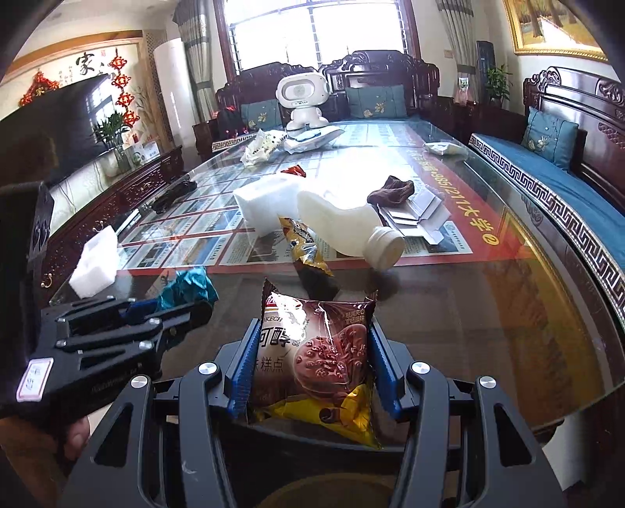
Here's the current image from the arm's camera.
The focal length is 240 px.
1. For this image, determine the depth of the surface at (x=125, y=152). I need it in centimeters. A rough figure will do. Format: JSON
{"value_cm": 158}
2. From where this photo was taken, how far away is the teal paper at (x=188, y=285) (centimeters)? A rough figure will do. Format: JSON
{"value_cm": 15}
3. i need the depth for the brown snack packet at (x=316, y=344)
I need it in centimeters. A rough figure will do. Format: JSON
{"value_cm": 10}
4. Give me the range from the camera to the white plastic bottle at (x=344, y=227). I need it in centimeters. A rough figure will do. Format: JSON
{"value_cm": 23}
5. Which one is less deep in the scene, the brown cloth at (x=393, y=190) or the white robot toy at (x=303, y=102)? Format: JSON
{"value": "brown cloth"}
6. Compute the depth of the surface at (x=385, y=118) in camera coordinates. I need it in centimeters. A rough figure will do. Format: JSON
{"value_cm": 172}
